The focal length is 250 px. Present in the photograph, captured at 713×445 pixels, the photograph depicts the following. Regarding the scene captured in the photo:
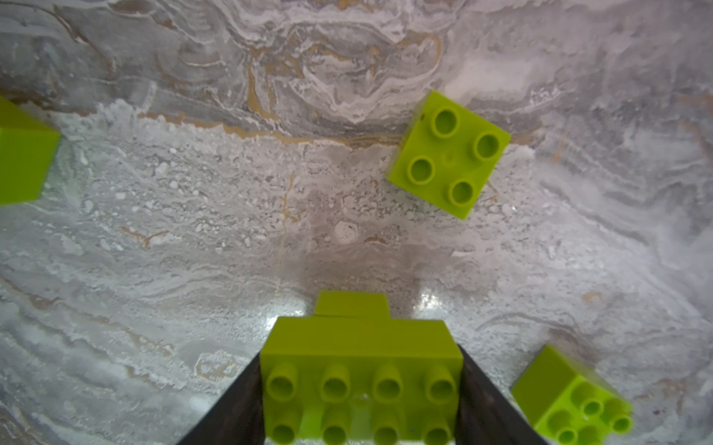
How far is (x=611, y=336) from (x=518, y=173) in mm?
94

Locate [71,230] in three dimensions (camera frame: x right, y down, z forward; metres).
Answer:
(-0.128, 0.006, 0.112)

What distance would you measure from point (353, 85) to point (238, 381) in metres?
0.103

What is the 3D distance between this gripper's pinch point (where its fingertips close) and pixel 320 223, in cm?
5.4

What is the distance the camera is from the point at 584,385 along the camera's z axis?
0.108 meters

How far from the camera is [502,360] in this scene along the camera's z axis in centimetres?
12.7

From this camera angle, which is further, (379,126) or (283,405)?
(379,126)

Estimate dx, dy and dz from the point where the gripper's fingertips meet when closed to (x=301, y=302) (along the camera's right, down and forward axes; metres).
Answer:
(-0.027, -0.013, 0.025)

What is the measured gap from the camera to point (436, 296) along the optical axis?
12.0 centimetres

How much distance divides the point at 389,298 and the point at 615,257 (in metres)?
0.106

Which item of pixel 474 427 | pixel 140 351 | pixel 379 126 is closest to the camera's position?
pixel 474 427

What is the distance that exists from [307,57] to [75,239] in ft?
0.421

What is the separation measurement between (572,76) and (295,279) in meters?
0.141

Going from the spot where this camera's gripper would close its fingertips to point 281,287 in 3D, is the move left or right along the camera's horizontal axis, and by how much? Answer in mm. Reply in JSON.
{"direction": "left", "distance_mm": 36}

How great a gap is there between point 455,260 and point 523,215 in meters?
0.035

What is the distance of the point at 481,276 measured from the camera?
118 millimetres

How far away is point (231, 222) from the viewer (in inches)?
4.40

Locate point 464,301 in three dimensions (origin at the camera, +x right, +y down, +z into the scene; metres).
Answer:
(0.052, 0.037, 0.120)

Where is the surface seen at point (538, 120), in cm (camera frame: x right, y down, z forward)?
(7.5, -3.7, 10.3)

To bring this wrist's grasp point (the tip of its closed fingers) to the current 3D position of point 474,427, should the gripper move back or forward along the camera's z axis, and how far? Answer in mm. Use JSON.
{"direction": "back", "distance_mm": 24}

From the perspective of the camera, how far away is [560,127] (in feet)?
0.340

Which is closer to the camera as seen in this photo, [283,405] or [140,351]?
[283,405]

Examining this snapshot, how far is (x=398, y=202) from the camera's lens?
0.110 meters

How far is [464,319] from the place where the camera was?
122 mm

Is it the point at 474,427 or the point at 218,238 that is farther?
the point at 218,238

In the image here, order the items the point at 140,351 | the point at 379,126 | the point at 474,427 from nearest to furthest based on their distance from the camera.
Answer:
1. the point at 474,427
2. the point at 379,126
3. the point at 140,351

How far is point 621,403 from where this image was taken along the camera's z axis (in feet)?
0.358
